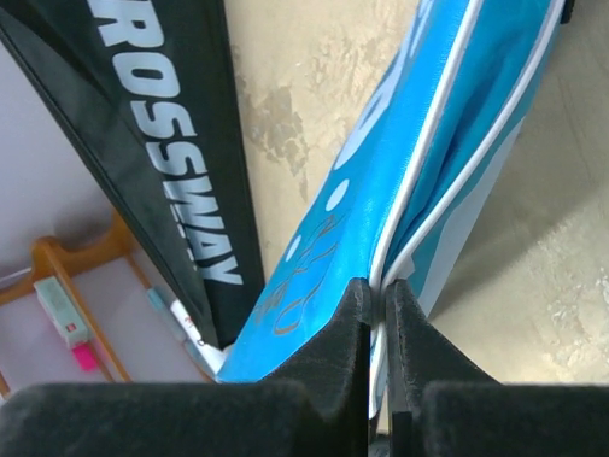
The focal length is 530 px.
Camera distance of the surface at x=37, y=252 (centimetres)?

92.0 cm.

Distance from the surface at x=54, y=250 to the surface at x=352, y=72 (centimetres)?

68.6 cm.

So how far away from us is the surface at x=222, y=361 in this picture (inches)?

30.1 in.

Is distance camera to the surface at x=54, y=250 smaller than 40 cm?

No.

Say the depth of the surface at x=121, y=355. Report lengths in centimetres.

98.5 cm.

